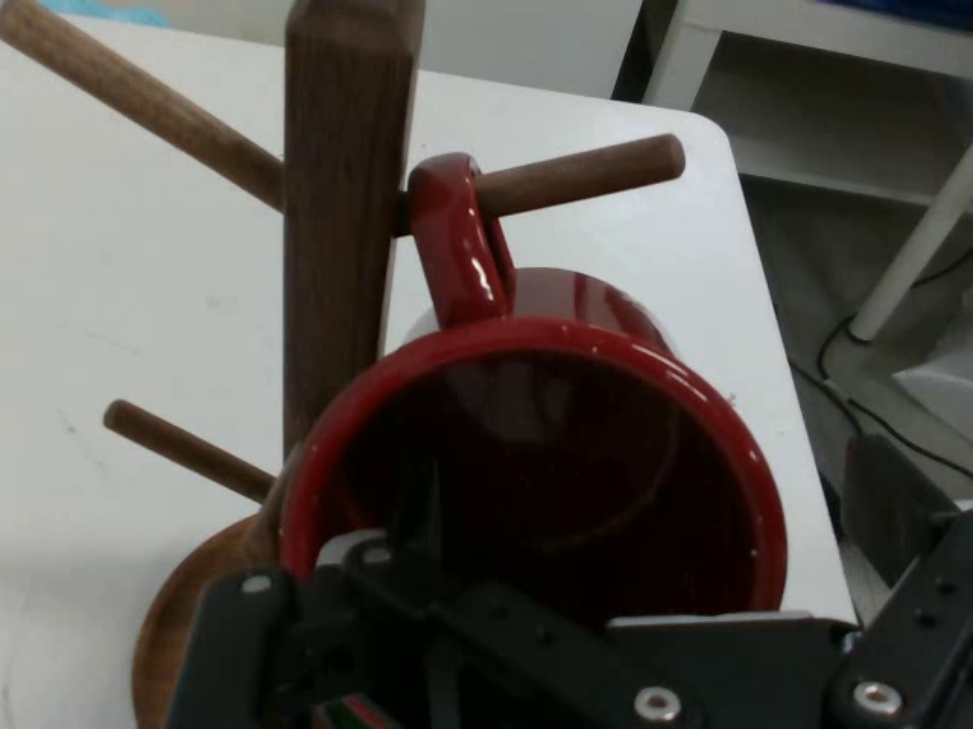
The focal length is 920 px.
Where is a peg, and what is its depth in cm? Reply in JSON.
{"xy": [586, 170], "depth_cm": 18.0}
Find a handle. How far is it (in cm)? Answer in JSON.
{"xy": [453, 234], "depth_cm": 18.0}
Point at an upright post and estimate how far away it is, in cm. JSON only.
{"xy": [347, 199], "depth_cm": 17.8}
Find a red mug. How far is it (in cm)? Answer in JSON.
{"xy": [608, 457], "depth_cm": 24.7}
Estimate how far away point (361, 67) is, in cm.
15.9
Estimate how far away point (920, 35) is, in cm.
107.9
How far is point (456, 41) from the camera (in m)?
1.054
